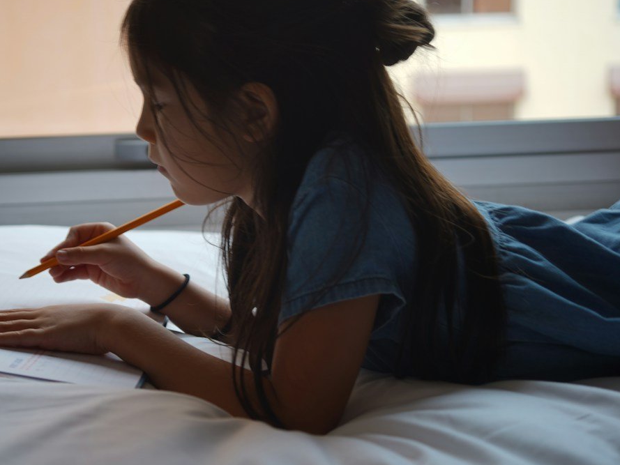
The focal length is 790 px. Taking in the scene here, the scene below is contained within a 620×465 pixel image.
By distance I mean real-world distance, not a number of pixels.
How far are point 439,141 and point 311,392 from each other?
104 centimetres

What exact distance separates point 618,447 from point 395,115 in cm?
38

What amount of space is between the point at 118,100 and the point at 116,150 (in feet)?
0.45

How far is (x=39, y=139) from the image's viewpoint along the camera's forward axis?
1556mm

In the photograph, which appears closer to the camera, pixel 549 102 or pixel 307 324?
pixel 307 324

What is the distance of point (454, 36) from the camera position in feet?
5.93

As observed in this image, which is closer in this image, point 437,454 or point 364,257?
point 437,454

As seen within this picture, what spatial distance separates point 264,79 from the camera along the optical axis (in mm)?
764

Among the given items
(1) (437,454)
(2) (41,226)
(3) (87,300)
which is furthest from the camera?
(2) (41,226)

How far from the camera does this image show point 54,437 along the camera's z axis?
571 millimetres

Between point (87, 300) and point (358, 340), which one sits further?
point (87, 300)

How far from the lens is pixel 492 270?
0.80 meters

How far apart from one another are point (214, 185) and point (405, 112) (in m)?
0.22

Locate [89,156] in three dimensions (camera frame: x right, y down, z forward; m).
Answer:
(-0.44, -0.15, 1.57)

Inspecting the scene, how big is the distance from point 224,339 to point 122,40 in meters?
0.36

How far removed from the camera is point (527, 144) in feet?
5.50

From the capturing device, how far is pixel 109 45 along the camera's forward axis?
1599 millimetres

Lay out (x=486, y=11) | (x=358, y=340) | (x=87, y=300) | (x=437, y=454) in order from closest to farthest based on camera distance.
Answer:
(x=437, y=454)
(x=358, y=340)
(x=87, y=300)
(x=486, y=11)

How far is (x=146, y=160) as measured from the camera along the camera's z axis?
1545mm

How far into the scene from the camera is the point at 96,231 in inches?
38.3

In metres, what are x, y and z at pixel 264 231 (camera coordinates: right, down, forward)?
(-0.05, 0.00, 0.80)

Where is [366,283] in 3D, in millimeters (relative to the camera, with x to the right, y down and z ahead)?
(48, 44, 692)

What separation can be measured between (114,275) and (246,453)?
1.37ft
